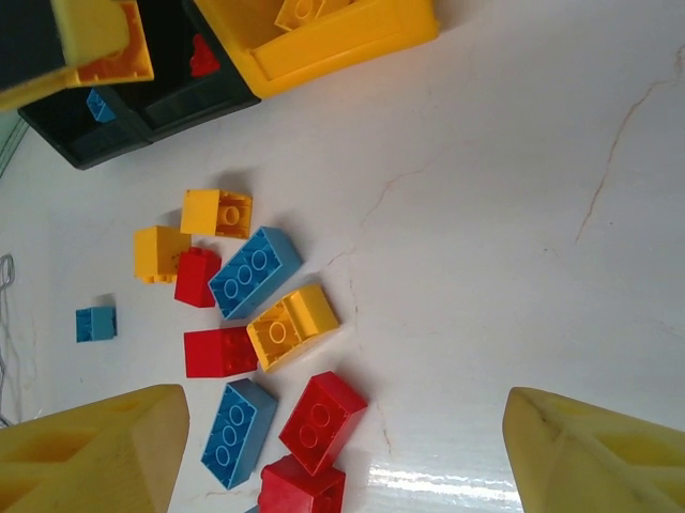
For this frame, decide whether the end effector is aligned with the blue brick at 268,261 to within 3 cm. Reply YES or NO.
NO

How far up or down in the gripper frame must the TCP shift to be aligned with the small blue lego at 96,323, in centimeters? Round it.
The up/down move of the end effector in its own frame that lines it up with the small blue lego at 96,323 is 16 cm down.

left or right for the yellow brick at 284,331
In the photo, the yellow brick at 284,331 is found to the left of the gripper.

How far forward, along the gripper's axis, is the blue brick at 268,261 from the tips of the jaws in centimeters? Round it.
The forward offset of the blue brick at 268,261 from the gripper's fingertips along the gripper's axis is 17 cm.

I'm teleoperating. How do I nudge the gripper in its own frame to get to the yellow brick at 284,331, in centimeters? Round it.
The fingertips will meet the yellow brick at 284,331 after a gripper-frame move of 4 cm left, 9 cm down and 15 cm forward.

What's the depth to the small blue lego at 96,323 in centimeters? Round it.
Seen from the camera, the small blue lego at 96,323 lies at a depth of 39 cm.

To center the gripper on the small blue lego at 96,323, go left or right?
To reach the small blue lego at 96,323, the hand has to go left.

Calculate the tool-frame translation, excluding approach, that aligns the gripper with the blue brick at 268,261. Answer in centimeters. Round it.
The in-plane displacement from the gripper axis to the blue brick at 268,261 amounts to 5 cm left and 5 cm down.

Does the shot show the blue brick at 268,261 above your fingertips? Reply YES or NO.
YES.

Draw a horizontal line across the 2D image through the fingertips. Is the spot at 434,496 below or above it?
The spot at 434,496 appears below the fingertips in the 2D image.

